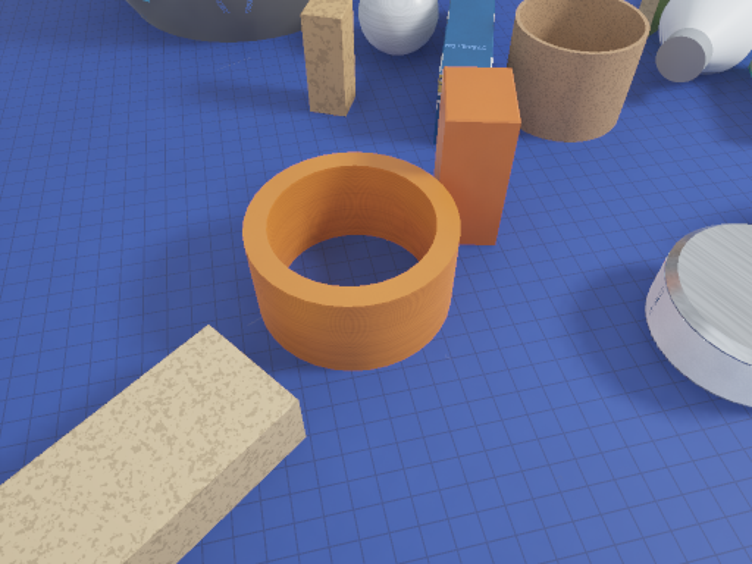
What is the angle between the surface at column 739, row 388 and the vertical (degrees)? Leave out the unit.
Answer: 0
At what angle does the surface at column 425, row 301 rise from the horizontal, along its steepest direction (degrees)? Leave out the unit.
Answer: 90
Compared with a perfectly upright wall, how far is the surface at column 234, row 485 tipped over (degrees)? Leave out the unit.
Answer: 0
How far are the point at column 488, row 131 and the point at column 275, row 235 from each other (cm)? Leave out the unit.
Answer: 11
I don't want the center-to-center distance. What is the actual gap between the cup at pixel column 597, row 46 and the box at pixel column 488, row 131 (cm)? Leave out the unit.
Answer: 6
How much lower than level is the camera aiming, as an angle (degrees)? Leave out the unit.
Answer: 50
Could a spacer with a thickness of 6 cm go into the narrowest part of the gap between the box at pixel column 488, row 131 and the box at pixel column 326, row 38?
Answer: Yes
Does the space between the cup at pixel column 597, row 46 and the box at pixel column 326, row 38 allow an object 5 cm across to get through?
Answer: Yes
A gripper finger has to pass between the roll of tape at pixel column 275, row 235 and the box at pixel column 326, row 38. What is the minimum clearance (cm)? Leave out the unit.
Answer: 10
